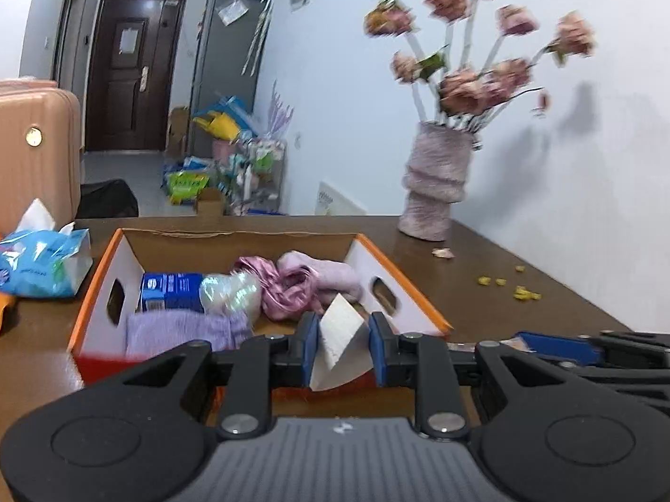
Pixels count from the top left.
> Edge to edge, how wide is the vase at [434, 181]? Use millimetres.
About 125 mm, judging by the image.
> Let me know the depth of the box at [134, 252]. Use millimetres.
I'd estimate 388 mm.
